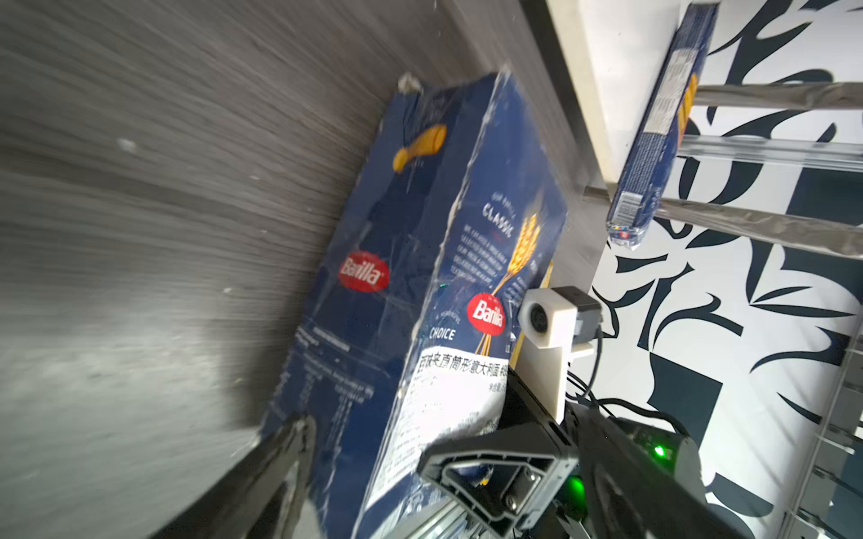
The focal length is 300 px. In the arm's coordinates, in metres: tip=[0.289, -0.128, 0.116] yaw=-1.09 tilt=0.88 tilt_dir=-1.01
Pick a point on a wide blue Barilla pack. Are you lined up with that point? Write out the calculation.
Wide blue Barilla pack: pixel (421, 280)
Spot straight below the gripper: (302, 322)
Gap right in the image ~ 0.030 m
Gap up in the image ~ 0.026 m
Image right, in the arm's axes = (cos(yaw), sin(yaw)) = (cos(-1.09), sin(-1.09)) = (0.462, -0.887)
Image up, in the arm's axes = (-sin(yaw), cos(yaw)) = (0.887, 0.462)
Move = gap right * image right + gap up * image up = 0.030 * (0.462, -0.887) + 0.026 * (0.887, 0.462) = (0.037, -0.015) m
New position = tip + move = (0.289, -0.128) + (0.037, -0.015) = (0.326, -0.143) m
Length of the move = sqrt(0.037**2 + (-0.015)**2) = 0.040 m
Lined up (within 0.02 m)? 0.040 >= 0.02, so no
